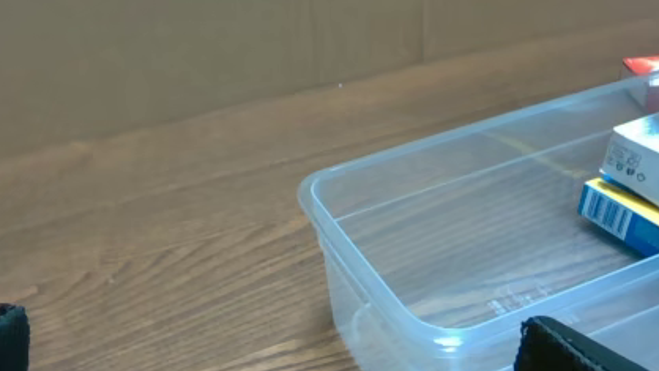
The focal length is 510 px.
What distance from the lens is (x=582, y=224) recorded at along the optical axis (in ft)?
1.272

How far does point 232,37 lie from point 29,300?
1.145 feet

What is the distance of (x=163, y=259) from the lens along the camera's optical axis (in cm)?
38.4

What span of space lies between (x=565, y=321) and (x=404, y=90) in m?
0.437

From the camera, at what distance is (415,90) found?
0.612m

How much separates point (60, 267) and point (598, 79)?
0.578m

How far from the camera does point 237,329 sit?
12.76 inches

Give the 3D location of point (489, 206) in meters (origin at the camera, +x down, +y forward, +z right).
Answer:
(0.013, 0.355, 0.105)

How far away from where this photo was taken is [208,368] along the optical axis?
0.300m

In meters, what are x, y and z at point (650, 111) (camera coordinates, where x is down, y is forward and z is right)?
(-0.052, 0.377, 0.221)

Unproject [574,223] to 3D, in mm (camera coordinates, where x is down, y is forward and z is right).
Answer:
(26, 390, 174)

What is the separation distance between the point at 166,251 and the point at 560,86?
1.511 feet

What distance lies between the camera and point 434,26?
0.658 m

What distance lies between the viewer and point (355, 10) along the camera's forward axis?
60.8 centimetres

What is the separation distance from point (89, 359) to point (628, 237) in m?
0.354

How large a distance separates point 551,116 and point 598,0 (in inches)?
19.74

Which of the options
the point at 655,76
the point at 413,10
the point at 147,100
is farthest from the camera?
the point at 413,10

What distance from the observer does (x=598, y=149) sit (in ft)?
1.236

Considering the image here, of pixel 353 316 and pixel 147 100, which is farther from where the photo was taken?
pixel 147 100

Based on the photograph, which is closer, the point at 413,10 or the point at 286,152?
the point at 286,152

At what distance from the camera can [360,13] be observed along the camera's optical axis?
61.2 centimetres

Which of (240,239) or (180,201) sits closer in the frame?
(240,239)

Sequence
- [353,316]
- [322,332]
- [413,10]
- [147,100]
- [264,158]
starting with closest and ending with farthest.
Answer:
[353,316] < [322,332] < [264,158] < [147,100] < [413,10]
